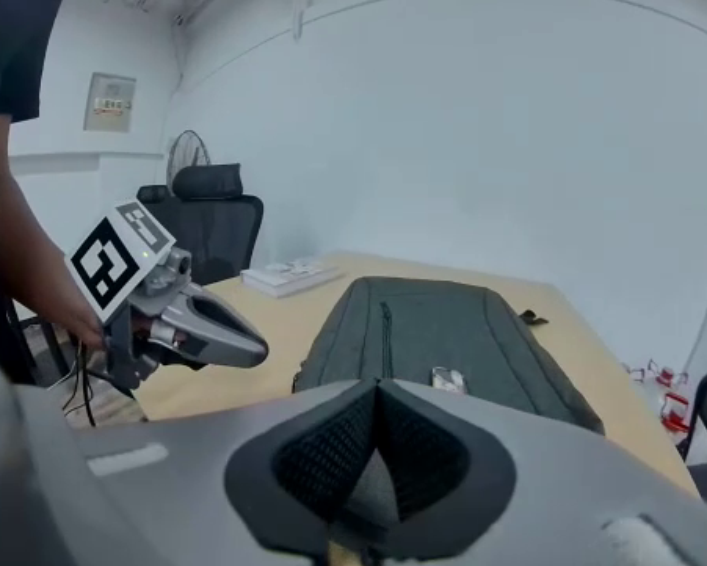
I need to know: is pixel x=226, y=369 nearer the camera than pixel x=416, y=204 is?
Yes

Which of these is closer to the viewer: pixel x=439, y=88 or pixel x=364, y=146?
Pixel x=439, y=88

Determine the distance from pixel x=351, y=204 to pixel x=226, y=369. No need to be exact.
About 37 inches

